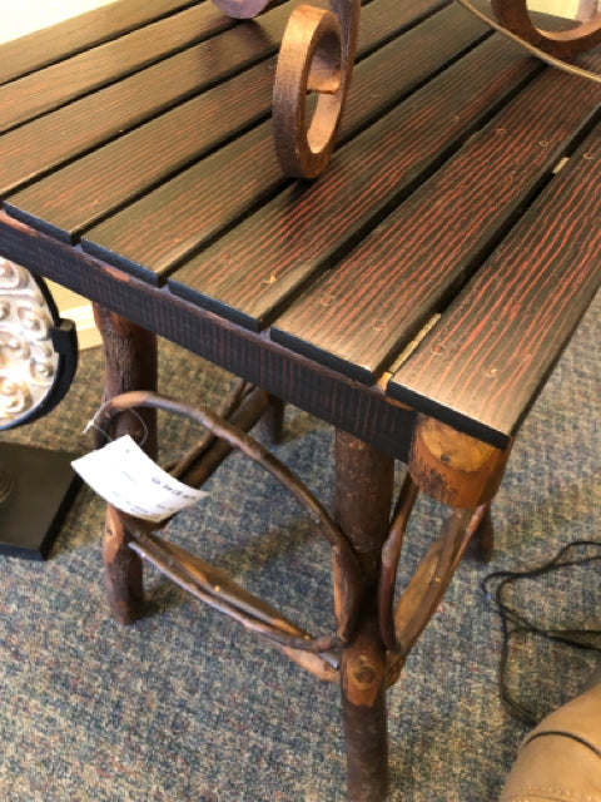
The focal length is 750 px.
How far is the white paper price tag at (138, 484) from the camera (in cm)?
73.9
